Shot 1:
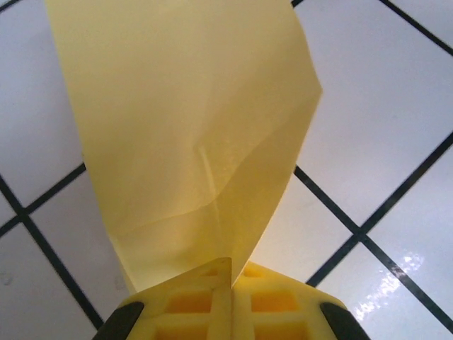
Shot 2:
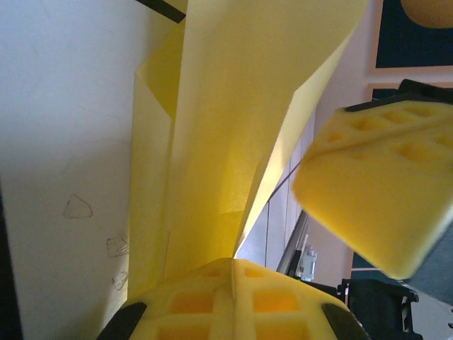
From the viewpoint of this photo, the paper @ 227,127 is 3.3 inches away.
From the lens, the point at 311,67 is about 3.1 inches away.
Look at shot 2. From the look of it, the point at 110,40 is 2.5 inches from the camera.
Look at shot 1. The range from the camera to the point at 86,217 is 4.6 inches.
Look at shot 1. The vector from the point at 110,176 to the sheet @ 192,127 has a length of 1.6 inches.
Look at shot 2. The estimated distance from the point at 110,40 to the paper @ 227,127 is 1.5 inches.
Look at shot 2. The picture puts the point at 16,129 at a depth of 1.8 inches.
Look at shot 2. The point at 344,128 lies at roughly 3.5 inches from the camera.
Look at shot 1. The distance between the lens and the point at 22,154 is 4.9 inches.
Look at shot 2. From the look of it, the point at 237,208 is 3.6 inches from the camera.
